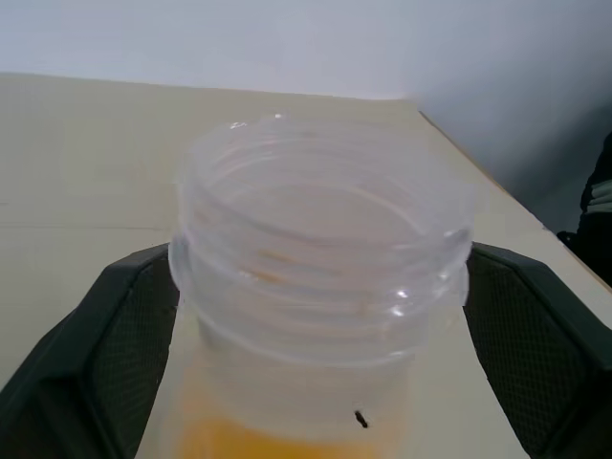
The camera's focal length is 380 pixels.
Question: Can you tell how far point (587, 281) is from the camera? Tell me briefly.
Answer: Point (587, 281) lies at roughly 10.7in from the camera.

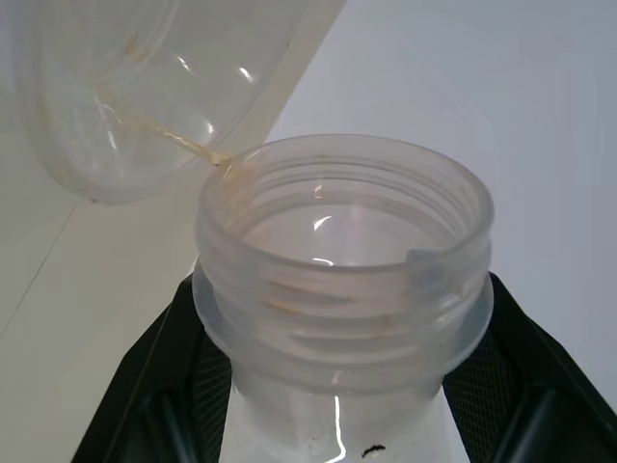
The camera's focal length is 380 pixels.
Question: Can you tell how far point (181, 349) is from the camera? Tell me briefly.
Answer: Point (181, 349) lies at roughly 2.5in from the camera.

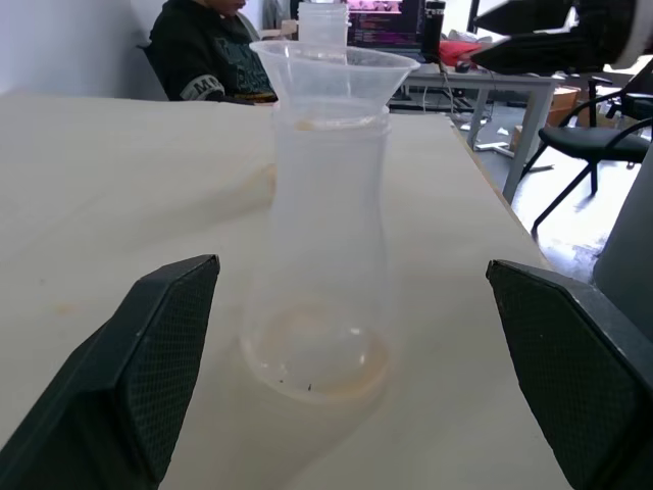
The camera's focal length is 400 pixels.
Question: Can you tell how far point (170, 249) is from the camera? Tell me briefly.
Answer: Point (170, 249) lies at roughly 11.7in from the camera.

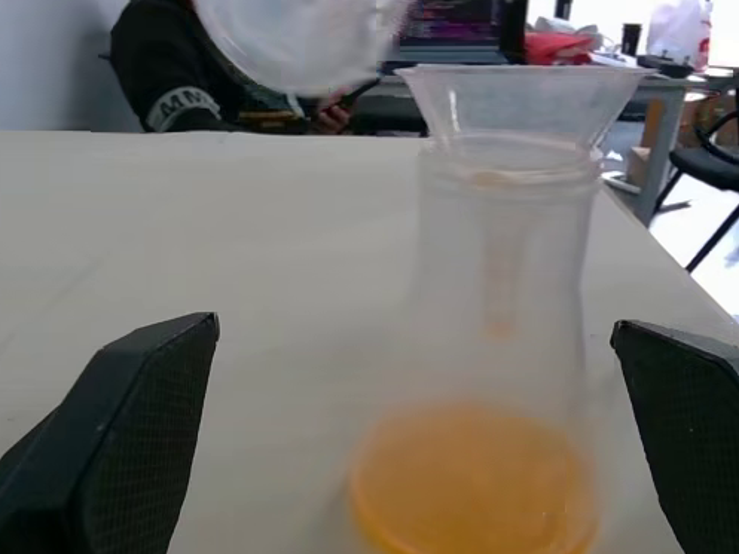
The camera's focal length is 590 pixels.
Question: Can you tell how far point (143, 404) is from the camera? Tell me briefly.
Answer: Point (143, 404) lies at roughly 2.7in from the camera.

